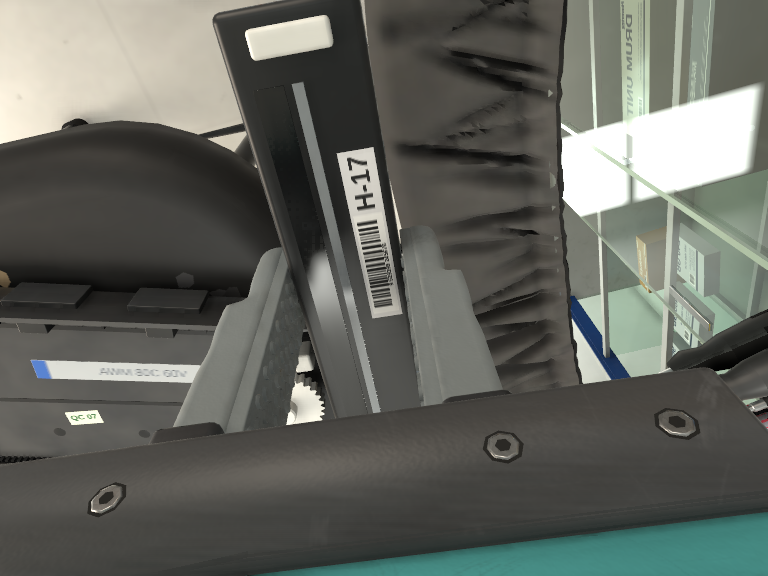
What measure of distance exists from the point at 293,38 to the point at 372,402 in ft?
0.360

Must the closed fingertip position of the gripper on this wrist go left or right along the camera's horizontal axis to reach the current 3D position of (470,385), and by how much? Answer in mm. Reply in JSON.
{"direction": "right", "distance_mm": 25}

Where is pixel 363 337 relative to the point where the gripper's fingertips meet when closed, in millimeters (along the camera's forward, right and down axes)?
(-5, 4, 23)

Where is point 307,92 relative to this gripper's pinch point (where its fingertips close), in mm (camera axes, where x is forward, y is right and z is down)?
(-43, -7, -37)

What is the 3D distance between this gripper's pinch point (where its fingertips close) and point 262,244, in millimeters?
133

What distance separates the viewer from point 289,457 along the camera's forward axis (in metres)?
0.062

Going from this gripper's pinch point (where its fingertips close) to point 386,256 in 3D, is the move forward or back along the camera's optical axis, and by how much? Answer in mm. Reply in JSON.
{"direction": "back", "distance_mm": 20}

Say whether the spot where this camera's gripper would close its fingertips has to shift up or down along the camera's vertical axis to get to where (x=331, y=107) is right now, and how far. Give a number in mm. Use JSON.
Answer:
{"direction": "up", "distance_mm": 34}

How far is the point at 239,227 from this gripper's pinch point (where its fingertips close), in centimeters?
13.4

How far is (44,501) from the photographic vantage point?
0.205 feet

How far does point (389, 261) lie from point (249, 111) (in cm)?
5.2

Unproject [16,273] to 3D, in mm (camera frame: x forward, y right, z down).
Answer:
(269, -206, -8)

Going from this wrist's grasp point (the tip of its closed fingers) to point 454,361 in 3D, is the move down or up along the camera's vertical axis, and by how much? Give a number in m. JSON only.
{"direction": "down", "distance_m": 0.021}

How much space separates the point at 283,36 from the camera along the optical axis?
0.101m

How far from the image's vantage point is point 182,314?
258 mm

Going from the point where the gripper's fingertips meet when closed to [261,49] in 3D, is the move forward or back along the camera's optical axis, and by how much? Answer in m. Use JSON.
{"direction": "back", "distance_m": 0.050}

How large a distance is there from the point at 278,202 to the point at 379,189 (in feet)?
0.085

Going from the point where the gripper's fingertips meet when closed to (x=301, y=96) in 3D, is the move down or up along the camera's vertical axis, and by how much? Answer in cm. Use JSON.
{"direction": "up", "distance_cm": 3.6}

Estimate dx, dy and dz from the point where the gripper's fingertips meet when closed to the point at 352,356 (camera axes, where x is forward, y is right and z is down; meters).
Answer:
(-0.002, 0.000, 0.029)

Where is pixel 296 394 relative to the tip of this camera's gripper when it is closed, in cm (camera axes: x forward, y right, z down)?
(0.6, -1.9, 4.2)
